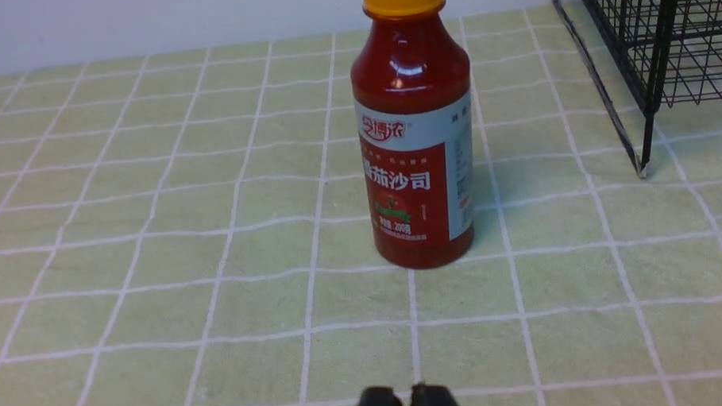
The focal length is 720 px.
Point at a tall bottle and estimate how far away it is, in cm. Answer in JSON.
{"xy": [412, 65], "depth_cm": 28.4}
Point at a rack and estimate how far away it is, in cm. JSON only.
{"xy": [720, 31], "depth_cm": 45.5}
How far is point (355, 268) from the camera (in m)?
0.354
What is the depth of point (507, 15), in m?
0.550
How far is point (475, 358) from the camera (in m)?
0.303
